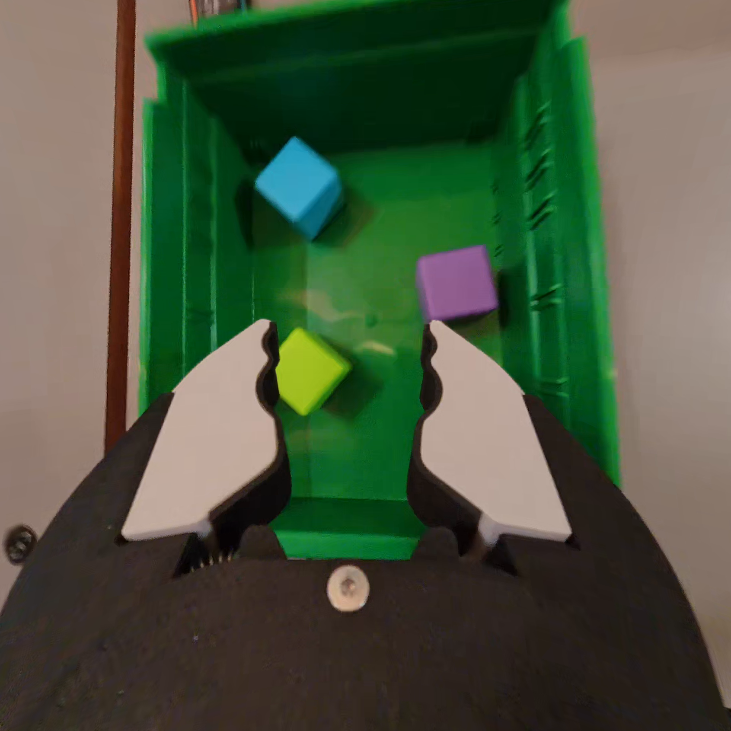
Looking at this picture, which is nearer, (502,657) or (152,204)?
(502,657)

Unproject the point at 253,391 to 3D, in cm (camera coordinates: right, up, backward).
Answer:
(-3.0, -0.6, -9.1)

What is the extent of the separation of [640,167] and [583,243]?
15.4cm

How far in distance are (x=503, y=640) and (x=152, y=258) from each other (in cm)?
19.8

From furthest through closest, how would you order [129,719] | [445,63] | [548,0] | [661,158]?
[661,158] > [445,63] > [548,0] > [129,719]

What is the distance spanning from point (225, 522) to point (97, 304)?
1.032 ft

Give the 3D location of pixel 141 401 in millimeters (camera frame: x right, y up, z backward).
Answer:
(-110, -17, -169)

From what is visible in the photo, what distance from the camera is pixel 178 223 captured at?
7.46 inches

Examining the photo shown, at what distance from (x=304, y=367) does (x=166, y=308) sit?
0.083 metres

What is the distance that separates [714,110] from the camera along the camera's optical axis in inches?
9.30

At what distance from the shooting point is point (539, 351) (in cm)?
19.8

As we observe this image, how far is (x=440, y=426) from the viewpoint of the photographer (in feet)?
0.271

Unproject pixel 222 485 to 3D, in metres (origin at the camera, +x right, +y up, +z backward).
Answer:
(-0.028, -0.023, -0.069)

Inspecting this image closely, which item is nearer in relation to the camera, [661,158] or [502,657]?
[502,657]

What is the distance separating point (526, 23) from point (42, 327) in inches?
16.10

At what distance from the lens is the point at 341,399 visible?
0.259 m

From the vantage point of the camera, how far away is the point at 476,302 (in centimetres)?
20.8

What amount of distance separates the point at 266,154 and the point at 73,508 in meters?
0.269

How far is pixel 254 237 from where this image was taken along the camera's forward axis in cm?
26.7

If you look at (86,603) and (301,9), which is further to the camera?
(301,9)

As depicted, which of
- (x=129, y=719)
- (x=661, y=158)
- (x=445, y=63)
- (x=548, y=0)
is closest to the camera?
(x=129, y=719)

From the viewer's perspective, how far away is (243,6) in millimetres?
256

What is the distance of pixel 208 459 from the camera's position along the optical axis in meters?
0.073
